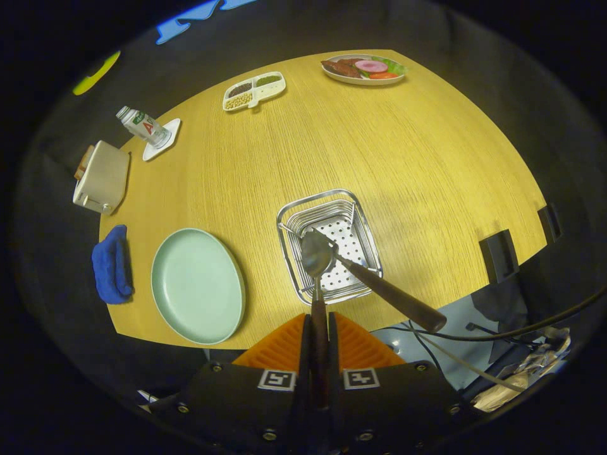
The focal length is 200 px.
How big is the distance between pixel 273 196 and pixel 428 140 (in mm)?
289

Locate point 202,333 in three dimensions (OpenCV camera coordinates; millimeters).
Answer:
(-178, 203, 269)

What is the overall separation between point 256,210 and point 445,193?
0.966 ft

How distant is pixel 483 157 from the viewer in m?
0.239

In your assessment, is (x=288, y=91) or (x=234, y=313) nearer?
(x=234, y=313)

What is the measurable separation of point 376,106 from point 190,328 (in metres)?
0.588

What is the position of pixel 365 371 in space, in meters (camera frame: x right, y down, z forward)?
(0.023, 0.068, 0.059)

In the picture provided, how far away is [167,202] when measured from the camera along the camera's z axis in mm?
362

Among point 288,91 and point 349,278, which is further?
point 288,91

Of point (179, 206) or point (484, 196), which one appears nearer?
point (484, 196)

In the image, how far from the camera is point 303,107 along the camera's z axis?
341mm

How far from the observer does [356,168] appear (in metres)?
0.292

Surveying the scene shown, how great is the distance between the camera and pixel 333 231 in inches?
10.78

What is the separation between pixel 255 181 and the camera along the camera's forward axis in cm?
32.4

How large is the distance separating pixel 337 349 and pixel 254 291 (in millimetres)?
220

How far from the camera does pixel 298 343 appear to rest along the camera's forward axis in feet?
0.315

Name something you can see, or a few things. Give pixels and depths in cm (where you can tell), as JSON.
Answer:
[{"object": "pale green plate", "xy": [197, 285], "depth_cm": 29.8}, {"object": "bottle", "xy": [143, 125]}, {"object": "table", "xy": [355, 145], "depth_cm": 30.2}, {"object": "blue cloth", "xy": [111, 264]}, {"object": "coaster", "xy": [165, 142], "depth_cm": 40.6}, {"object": "divided snack tray", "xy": [253, 91], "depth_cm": 37.9}]

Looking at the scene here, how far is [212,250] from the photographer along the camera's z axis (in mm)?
297
